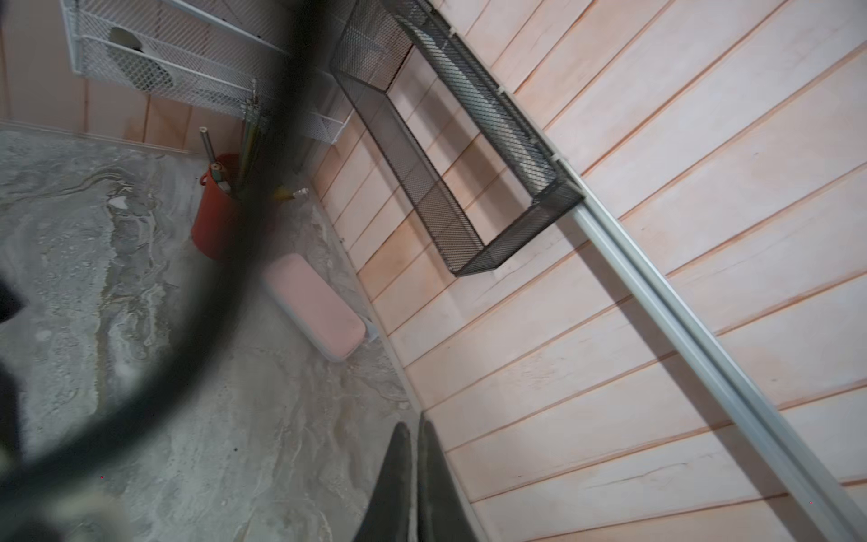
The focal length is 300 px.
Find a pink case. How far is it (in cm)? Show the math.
Position in the image: (329, 322)
Edges: (272, 263), (354, 349)
Span in pixels = sqrt((354 - 272)^2 + (349 - 263)^2) = 119 px
True span ≈ 16.9 cm
Depth = focal length * true span / span in pixels = 300 * 16.9 / 119 = 42.6 cm
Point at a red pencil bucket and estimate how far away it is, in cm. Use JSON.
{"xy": [215, 222], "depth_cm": 39.6}
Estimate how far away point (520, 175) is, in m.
0.276
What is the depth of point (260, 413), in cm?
36.1
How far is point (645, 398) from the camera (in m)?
0.353
